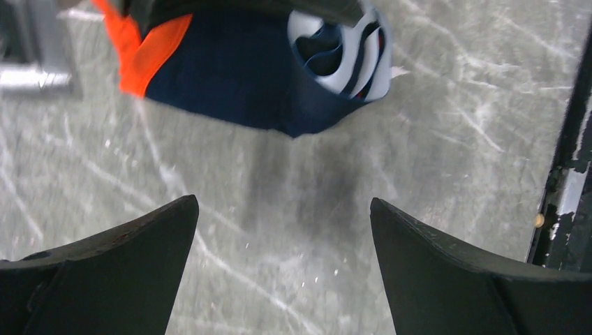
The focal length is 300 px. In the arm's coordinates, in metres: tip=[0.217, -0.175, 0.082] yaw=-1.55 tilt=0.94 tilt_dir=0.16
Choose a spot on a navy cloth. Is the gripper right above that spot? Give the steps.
Navy cloth: at (235, 77)
Going straight down, the gripper lands at: (304, 197)
Error right in the picture ≈ -0.047 m
Error up in the picture ≈ 0.085 m
Picture right, in the arm's axes = (cos(yaw), sin(yaw)) = (cos(-1.55), sin(-1.55)) = (0.021, -1.000)
Picture up, in the arm's axes = (-sin(yaw), cos(yaw)) = (1.000, 0.021)
Move = error right · picture right + error up · picture up = -0.047 · (0.021, -1.000) + 0.085 · (1.000, 0.021) = (0.084, 0.049) m
Goal = tip + move = (0.217, -0.175) + (0.084, 0.049) = (0.301, -0.126) m
Distance to move = √(0.084² + 0.049²) = 0.097 m
Lined up (within 0.02 m)? 0.097 ≥ 0.02, so no
